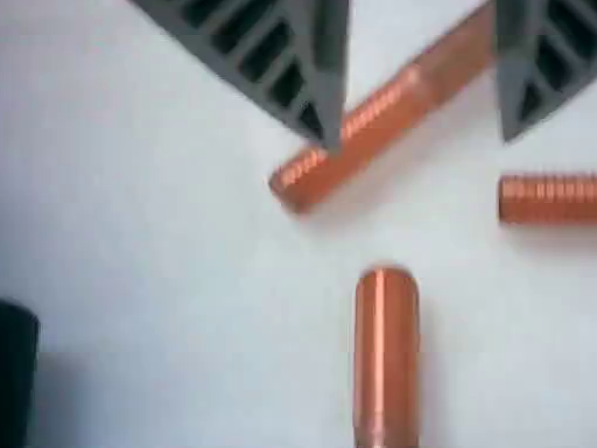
1. distance from the spot at pixel column 447, row 48 to the spot at pixel column 378, row 155?
Options: 3.8 cm | 5.8 cm
3.8 cm
2. Depth estimate for the spot at pixel column 447, row 48, please.
Options: 7.7 cm | 15.2 cm | 3.9 cm
15.2 cm
3. Report the depth value at the spot at pixel column 464, row 56.
Options: 15.2 cm | 26.6 cm | 46.4 cm
15.2 cm
4. distance camera the spot at pixel column 447, row 60
Options: 7.9 cm | 2.2 cm | 4.1 cm | 15.2 cm
15.2 cm
5. Tell me how far it is between the spot at pixel column 447, row 60 and the spot at pixel column 464, row 56.
0.5 cm
6. What is the depth value of the spot at pixel column 303, row 180?
Options: 55.5 cm | 17.2 cm | 9.6 cm | 30.9 cm
17.2 cm
